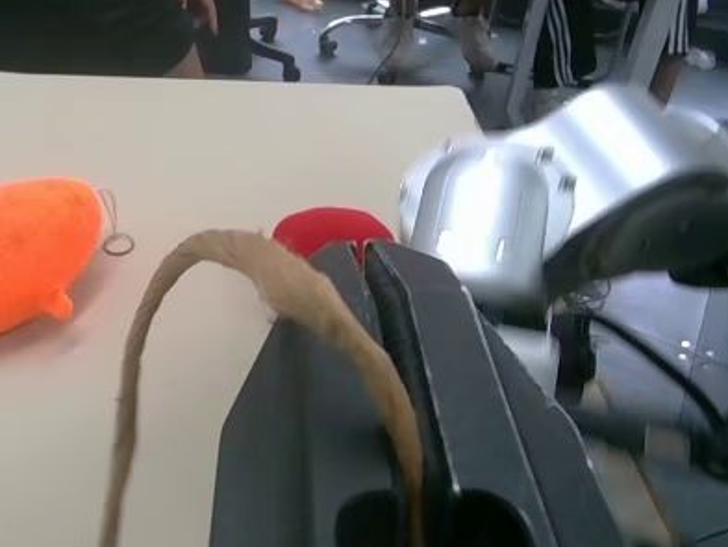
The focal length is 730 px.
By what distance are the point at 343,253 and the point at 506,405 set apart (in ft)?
0.097

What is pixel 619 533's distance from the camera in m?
0.062

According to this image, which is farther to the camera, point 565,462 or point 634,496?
point 634,496

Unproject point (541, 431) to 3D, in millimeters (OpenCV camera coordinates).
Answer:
(15, 14, 67)

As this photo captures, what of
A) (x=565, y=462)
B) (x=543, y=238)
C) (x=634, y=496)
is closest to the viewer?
(x=565, y=462)

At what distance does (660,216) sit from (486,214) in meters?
0.062

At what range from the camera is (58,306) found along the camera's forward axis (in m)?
0.382

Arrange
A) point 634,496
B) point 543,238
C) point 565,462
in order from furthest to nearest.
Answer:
point 634,496 > point 543,238 > point 565,462

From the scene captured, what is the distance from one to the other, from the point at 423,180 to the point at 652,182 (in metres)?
0.070

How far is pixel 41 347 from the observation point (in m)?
0.380

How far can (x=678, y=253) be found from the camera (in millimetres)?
272

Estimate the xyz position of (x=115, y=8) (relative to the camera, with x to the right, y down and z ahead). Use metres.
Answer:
(-0.301, -0.323, 0.839)

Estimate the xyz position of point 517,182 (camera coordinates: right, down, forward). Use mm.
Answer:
(46, -28, 228)

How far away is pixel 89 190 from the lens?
1.376ft

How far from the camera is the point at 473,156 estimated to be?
0.770ft

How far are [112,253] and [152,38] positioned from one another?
20.52 inches

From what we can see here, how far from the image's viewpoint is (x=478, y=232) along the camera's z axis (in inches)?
8.59

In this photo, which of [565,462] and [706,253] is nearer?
[565,462]

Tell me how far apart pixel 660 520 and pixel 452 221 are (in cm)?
18.0

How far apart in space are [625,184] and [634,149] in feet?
0.046

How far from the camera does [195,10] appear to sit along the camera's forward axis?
0.975 metres

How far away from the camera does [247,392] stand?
73 mm
